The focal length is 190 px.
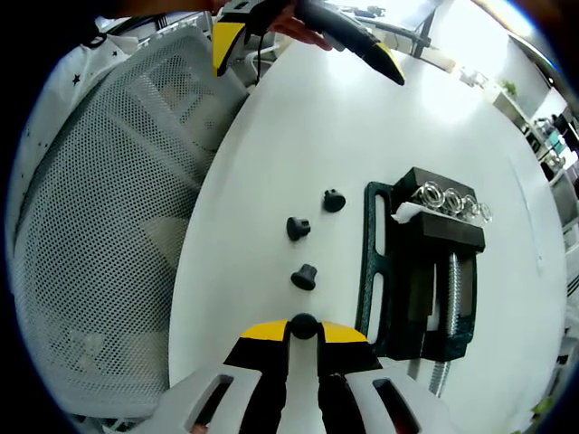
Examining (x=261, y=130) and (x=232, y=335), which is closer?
(x=232, y=335)

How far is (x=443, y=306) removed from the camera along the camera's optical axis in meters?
0.105

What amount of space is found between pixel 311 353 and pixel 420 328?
0.083 metres

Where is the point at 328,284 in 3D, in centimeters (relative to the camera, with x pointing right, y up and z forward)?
(2.2, -4.1, 14.0)

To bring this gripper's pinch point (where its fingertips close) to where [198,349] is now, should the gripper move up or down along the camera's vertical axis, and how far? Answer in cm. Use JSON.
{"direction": "down", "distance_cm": 3.6}

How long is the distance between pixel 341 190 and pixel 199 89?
219mm

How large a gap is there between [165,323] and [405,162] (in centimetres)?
30.7

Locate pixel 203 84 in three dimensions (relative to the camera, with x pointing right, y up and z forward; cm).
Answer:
(-12.5, 19.0, 17.1)

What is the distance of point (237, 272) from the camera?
0.467 ft

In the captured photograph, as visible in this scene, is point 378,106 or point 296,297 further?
point 378,106

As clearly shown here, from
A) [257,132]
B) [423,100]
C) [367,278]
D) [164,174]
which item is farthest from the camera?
[423,100]

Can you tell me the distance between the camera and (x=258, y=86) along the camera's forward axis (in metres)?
0.231

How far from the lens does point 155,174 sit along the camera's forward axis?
150 mm

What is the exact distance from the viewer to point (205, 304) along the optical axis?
133mm

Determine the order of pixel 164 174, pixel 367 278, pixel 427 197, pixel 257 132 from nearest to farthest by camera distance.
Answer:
pixel 427 197, pixel 367 278, pixel 164 174, pixel 257 132

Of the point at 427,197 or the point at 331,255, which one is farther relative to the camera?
the point at 331,255

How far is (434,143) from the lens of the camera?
0.650 feet

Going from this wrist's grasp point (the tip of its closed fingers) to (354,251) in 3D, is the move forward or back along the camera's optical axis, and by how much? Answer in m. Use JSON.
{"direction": "forward", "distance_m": 0.023}

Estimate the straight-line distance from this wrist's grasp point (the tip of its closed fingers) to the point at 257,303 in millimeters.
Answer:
37

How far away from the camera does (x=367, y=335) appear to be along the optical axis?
0.125 meters

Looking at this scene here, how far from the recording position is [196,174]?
0.194m

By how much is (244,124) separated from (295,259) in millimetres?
170

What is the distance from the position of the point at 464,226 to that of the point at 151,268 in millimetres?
276

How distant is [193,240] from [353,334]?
0.145 metres

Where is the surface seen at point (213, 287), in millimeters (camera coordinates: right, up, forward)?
(-68, -46, 138)

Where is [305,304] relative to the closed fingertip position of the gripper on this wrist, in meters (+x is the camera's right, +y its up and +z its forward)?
(0.001, 0.007, 0.010)

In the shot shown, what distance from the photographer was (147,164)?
142mm
